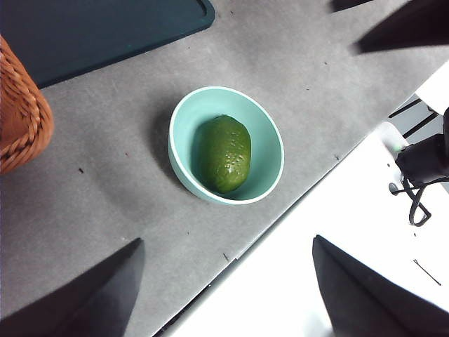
Query: How far must I push the gripper forward so the fingertips line up with the bowl located at (273, 140)? (Unit: inches) Answer in JSON.
Result: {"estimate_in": 8.5}
Query: How far to the left or right of where the gripper is pointing is the bowl located at (273, 140)? (Unit: inches) Answer in JSON. Use signs: + is right.
Result: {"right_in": 1.7}
